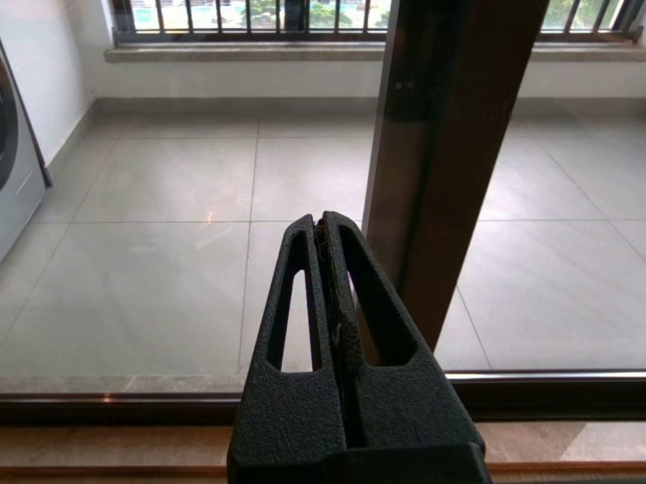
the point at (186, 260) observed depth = 1.30 m
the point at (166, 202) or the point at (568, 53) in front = The point at (166, 202)
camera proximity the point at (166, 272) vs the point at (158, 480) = The point at (158, 480)
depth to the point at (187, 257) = 1.30 m
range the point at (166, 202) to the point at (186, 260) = 0.27 m
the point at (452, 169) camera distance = 0.59 m
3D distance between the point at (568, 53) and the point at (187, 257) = 1.63 m
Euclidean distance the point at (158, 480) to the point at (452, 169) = 0.78 m
